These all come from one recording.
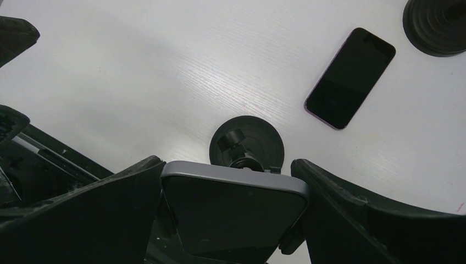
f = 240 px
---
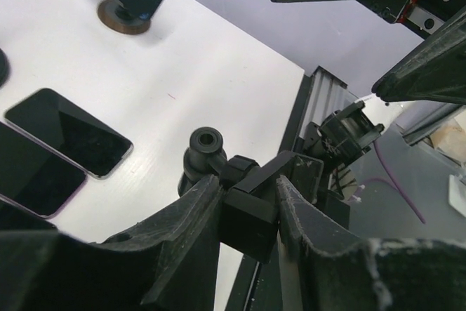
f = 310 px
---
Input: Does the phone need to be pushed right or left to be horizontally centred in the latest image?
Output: right
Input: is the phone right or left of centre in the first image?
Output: right
